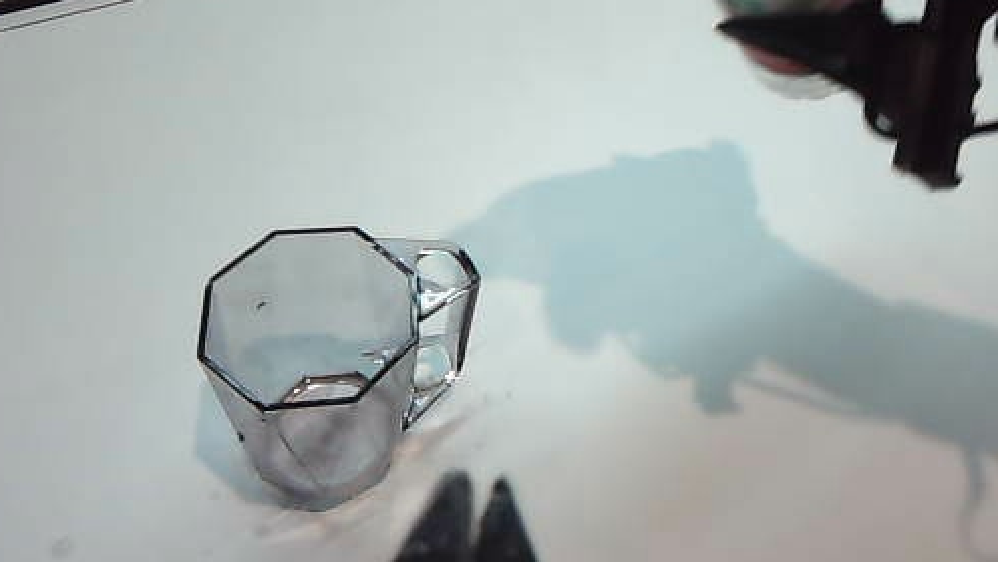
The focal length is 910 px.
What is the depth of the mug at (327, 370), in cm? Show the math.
Real span ≈ 12.1 cm
Endpoints: (306, 503), (351, 229)
Apparent span = √((351 − 306)² + (503 − 229)²) = 278 px
Distance from the camera = focal length × real span / apparent span = 910 × 12.1 / 278 = 39.6 cm
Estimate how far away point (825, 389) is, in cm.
46.5
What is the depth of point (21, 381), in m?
0.416
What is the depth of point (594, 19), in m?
0.641
